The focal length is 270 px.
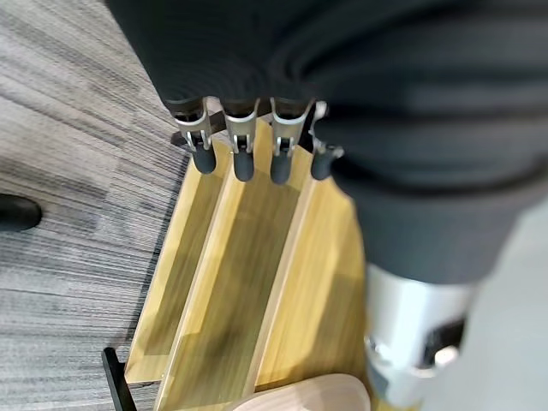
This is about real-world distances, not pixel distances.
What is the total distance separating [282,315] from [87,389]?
0.575m

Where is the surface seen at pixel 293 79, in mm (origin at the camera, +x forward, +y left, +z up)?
(67, -4, 36)

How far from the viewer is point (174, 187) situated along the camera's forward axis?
63.8cm

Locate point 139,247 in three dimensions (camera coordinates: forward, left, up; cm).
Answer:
(60.9, 31.8, -5.8)

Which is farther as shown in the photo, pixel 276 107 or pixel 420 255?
pixel 276 107

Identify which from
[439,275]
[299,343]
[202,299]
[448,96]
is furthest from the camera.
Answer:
[202,299]

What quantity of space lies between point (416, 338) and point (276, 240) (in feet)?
1.318

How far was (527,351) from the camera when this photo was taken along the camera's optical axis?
301mm

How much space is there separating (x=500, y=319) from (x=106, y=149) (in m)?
0.712

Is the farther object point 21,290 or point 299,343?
point 21,290

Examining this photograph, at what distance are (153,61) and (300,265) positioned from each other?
0.839 feet

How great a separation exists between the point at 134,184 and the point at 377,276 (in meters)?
0.622

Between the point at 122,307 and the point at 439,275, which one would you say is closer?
the point at 439,275

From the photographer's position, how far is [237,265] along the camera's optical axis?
1.444 feet

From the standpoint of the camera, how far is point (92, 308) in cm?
56.7

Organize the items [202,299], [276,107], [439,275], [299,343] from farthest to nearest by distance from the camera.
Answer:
[202,299], [299,343], [276,107], [439,275]

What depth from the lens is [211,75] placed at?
0.234 feet

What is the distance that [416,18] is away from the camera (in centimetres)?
3.9

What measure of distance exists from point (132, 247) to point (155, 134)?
0.849 feet

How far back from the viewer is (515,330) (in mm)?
313

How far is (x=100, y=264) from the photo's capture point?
56.6 centimetres

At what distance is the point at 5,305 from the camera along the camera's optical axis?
47.9 cm

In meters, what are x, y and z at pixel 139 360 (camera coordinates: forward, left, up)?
(0.541, 0.284, -0.282)
